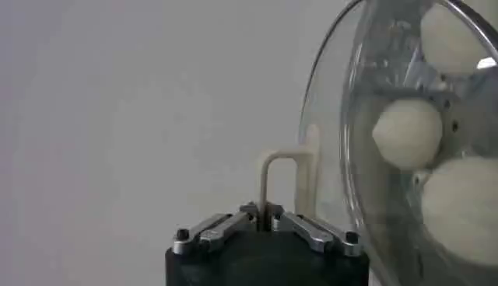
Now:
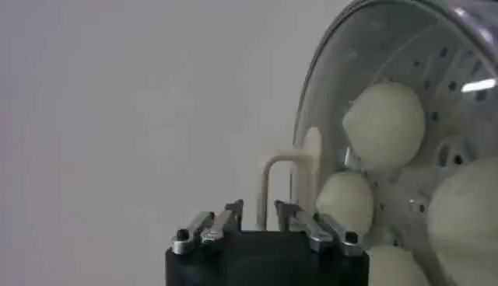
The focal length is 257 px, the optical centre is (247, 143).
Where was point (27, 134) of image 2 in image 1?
[66, 83]
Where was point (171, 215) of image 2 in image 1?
[204, 170]
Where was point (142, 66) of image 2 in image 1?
[180, 13]
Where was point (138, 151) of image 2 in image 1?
[173, 103]
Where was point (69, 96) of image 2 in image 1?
[106, 44]
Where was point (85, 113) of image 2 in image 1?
[122, 62]
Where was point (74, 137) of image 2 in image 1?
[110, 86]
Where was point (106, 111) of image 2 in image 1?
[143, 60]
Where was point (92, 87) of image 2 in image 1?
[129, 35]
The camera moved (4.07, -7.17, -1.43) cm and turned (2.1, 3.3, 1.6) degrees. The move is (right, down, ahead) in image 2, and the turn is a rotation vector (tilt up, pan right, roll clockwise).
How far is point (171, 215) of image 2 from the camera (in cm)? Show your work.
Match in image 1: (204, 170)
Lens distortion: small
Without the rotation = (204, 170) rotated by (-2.1, -3.3, -1.6) degrees = (189, 181)
Parallax in y = 181 - 215 = -34 px
Pixels from centre = 181 - 143 = 38 px
Depth = (focal length × move down - pixels from centre × move ahead) / parallax = (257 × (-7.17) - 38 × (-1.43)) / (-34) = (-1842.69 - (-54.34)) / (-34) = -1788.35 / (-34) = 52.6 cm
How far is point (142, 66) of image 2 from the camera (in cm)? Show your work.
Match in image 1: (180, 13)
Lens distortion: small
Without the rotation = (180, 13) rotated by (-2.1, -3.3, -1.6) degrees = (162, 25)
Parallax in y = 25 - 66 = -41 px
Pixels from centre = 25 - 143 = -118 px
Depth = (focal length × move down - pixels from centre × move ahead) / parallax = (257 × (-7.17) - (-118) × (-1.43)) / (-41) = (-1842.69 - 168.74) / (-41) = -2011.43 / (-41) = 49.1 cm
